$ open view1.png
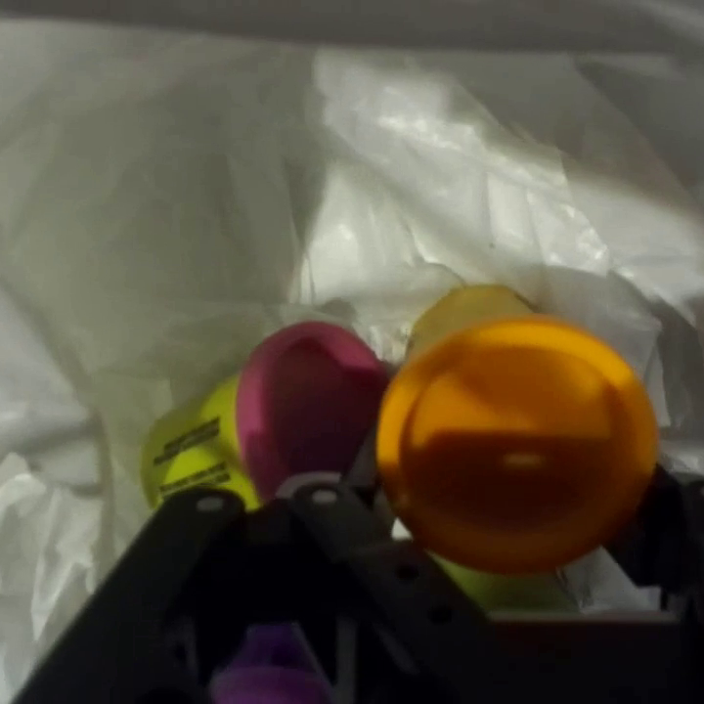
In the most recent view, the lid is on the right.
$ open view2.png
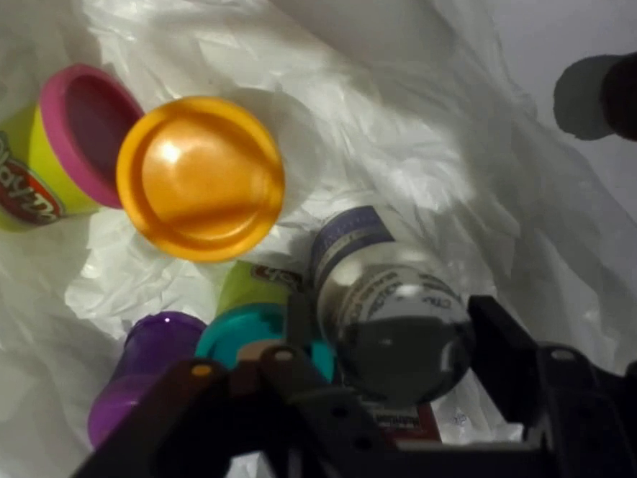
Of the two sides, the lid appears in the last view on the left.
